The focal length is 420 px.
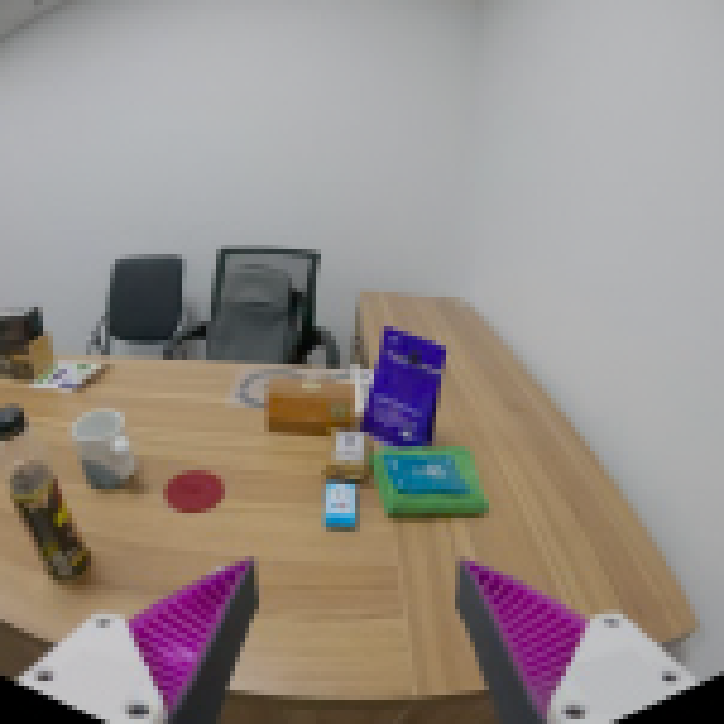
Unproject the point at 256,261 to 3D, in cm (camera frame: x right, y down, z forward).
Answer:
(-41.7, -40.8, 160.5)

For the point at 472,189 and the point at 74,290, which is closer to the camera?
the point at 472,189

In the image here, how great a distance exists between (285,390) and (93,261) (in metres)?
1.80

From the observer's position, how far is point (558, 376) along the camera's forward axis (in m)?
0.99

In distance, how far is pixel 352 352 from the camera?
1745 millimetres

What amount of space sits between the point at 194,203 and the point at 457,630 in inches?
78.03

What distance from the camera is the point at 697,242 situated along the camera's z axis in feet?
1.67

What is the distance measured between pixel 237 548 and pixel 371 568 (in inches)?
6.82

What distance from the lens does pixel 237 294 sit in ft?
4.90

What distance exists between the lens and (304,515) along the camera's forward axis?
55.1cm

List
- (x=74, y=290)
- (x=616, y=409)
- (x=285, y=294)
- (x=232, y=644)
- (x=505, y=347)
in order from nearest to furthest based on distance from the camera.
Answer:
(x=232, y=644)
(x=616, y=409)
(x=505, y=347)
(x=285, y=294)
(x=74, y=290)

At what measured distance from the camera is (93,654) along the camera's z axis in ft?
0.21

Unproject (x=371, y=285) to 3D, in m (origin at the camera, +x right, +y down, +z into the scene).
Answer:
(0.046, -0.375, 2.016)

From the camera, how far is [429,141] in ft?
5.77

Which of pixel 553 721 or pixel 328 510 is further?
pixel 328 510

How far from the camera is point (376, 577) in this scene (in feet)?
1.52

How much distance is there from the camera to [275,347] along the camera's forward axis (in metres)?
1.51

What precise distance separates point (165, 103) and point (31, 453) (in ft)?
6.39

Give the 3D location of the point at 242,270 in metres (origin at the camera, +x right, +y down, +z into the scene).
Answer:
(-0.446, -0.349, 1.506)

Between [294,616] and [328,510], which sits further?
[328,510]

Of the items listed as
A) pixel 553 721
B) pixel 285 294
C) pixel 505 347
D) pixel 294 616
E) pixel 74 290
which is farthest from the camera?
pixel 74 290

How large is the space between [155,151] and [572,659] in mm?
2207

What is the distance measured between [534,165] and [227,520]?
1254 millimetres
